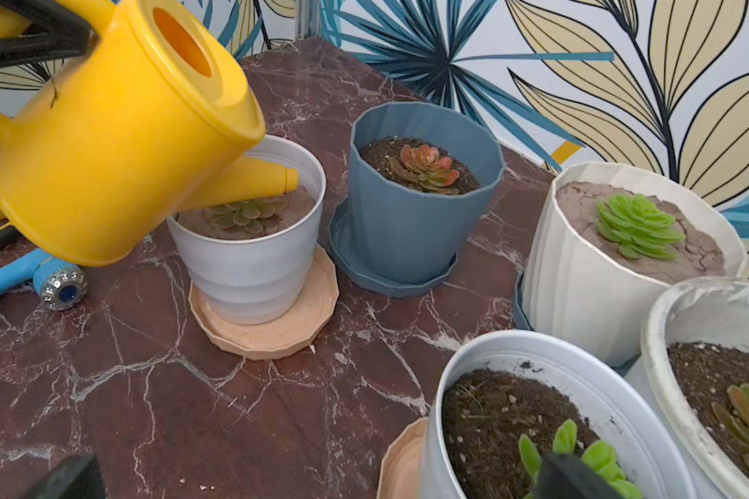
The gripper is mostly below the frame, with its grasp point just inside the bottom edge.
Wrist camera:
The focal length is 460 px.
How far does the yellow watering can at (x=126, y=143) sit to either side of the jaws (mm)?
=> Left: 93 mm
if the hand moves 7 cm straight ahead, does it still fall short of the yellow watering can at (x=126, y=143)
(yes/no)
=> Yes
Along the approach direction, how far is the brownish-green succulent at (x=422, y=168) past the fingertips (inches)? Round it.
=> 13 in
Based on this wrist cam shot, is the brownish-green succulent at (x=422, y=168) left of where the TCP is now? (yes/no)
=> No
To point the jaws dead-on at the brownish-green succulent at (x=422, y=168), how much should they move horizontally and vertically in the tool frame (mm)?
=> Right: 90 mm, down: 61 mm
